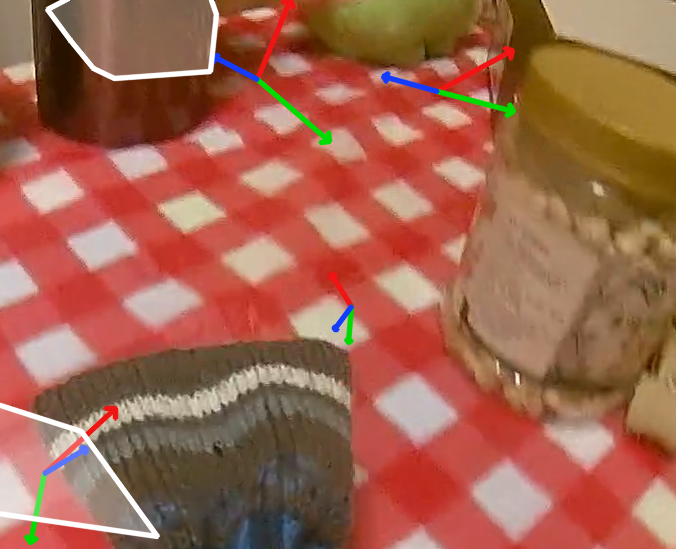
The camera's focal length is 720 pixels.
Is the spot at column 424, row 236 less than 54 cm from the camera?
Yes.

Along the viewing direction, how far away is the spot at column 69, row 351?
28.7 cm.

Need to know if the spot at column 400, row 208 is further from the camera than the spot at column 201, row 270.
Yes.

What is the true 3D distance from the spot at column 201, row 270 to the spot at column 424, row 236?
They're about 12.5 cm apart.

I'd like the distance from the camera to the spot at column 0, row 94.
Close to 45.3 cm.

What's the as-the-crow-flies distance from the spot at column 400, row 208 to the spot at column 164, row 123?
Somewhere around 14.9 cm.

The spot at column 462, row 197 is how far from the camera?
43.0 cm from the camera.

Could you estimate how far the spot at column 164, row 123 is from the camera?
Maybe 42.3 cm.

